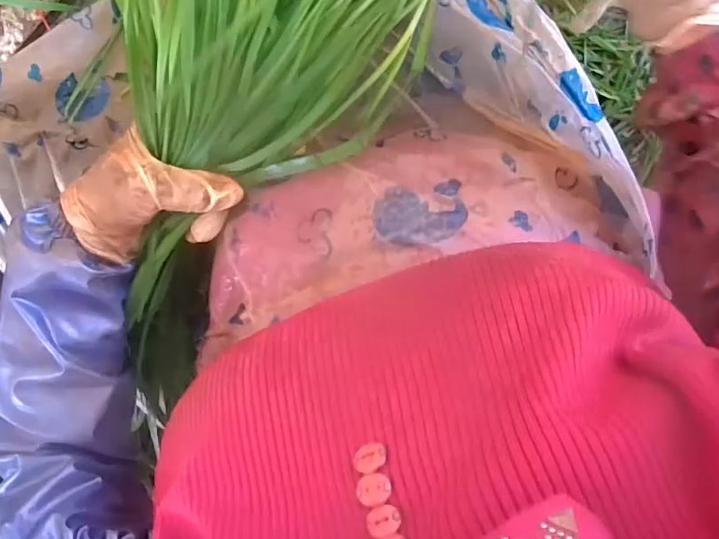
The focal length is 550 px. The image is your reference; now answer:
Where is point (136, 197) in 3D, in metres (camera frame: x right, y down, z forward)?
(-0.125, -0.036, 0.290)

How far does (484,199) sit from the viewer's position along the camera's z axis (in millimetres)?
305

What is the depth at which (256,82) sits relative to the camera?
0.283 metres

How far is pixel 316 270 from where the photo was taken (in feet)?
0.995

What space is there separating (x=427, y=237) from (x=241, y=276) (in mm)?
112

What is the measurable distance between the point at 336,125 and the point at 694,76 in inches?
8.71

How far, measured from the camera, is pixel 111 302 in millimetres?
315

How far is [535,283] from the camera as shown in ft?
0.734

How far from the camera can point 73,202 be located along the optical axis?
0.296m

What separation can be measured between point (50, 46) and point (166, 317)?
0.850 ft

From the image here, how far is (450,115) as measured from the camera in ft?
1.181

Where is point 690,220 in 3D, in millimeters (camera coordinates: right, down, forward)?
(196, -20, 285)

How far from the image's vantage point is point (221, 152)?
0.304 metres

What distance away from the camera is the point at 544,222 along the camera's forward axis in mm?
297

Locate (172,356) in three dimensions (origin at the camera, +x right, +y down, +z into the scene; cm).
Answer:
(-13.9, 7.0, 39.7)
